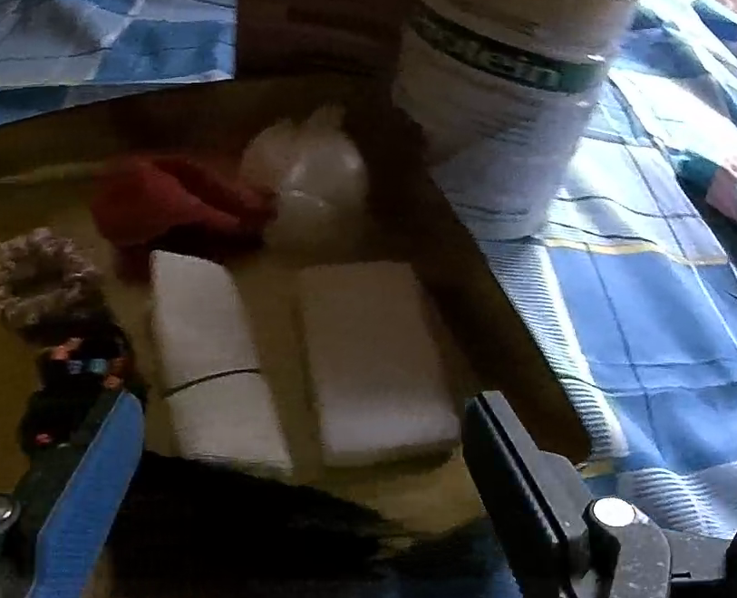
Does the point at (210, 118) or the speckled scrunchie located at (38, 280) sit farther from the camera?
The point at (210, 118)
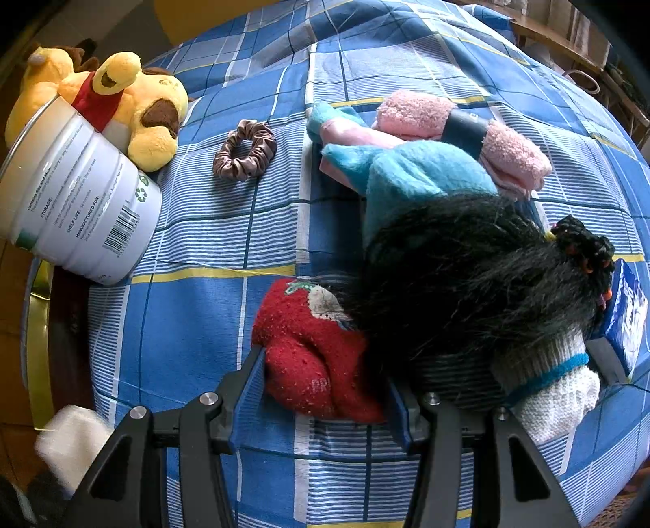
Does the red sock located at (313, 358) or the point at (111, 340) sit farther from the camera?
The point at (111, 340)
